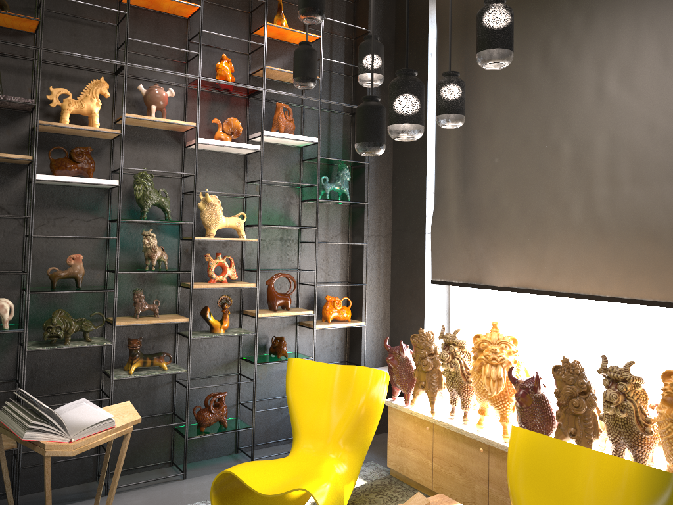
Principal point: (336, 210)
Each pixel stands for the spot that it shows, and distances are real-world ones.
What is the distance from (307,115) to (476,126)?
1.41 meters

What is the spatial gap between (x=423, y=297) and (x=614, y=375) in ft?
6.96

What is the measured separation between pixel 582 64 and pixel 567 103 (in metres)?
0.25

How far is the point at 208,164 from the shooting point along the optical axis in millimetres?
4355

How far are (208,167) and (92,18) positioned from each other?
1.27 m

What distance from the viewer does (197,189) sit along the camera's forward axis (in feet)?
14.1

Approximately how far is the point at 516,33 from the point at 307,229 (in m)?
2.18

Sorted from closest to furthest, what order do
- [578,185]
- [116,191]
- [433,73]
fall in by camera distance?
[578,185]
[116,191]
[433,73]

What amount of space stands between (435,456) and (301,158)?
246 cm

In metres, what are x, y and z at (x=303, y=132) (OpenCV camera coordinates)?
(-0.27, -0.65, 4.82)

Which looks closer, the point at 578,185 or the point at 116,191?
the point at 578,185

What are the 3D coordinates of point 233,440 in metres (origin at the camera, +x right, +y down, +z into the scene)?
(-0.78, 1.74, 4.39)

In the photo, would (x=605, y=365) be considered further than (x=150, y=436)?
No

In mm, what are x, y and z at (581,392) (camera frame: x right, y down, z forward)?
(1201, 895, 2852)

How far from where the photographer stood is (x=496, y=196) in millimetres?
4100

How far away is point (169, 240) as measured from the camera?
4173 mm

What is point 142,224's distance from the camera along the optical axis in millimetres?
4071

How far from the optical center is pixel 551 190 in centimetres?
376

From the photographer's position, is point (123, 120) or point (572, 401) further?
point (123, 120)

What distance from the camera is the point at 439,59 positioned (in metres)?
4.69

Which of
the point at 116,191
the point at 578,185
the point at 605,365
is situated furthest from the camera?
the point at 116,191

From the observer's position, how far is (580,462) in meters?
2.15

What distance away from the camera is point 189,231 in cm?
426
